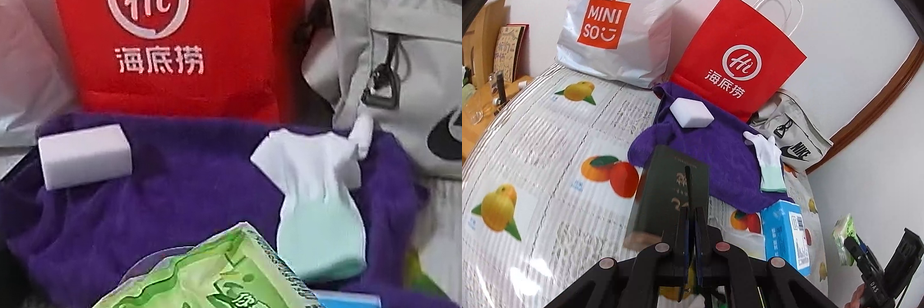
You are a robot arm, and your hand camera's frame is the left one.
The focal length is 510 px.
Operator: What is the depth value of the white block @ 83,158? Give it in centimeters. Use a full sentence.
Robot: The range from the camera to the white block @ 83,158 is 42.9 centimeters.
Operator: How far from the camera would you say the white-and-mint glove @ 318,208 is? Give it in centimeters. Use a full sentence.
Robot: The camera sees the white-and-mint glove @ 318,208 at a depth of 34.5 centimeters.
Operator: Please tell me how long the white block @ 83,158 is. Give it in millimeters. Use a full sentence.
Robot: The overall length of the white block @ 83,158 works out to 82 millimeters.
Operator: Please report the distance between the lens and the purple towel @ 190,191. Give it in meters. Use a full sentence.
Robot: The purple towel @ 190,191 appears at a camera distance of 0.440 meters.
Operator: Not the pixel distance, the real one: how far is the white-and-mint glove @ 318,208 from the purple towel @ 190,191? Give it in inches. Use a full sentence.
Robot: A string stretched from the white-and-mint glove @ 318,208 to the purple towel @ 190,191 would measure 5.4 inches.
